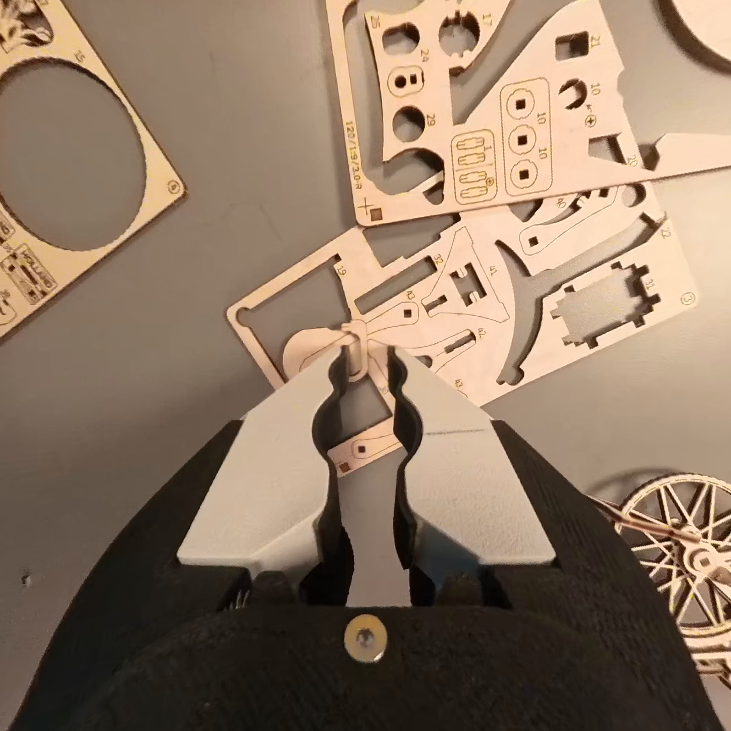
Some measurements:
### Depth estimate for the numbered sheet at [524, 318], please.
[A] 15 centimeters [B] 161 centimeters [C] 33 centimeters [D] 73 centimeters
A

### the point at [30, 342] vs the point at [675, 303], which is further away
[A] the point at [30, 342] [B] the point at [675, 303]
A

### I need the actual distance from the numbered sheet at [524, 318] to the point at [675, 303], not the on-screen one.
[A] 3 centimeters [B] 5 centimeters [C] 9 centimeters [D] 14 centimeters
B

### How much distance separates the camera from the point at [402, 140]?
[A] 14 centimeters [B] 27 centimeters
A

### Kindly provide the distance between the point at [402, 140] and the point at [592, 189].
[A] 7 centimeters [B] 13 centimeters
A

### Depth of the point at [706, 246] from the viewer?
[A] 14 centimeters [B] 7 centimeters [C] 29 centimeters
A

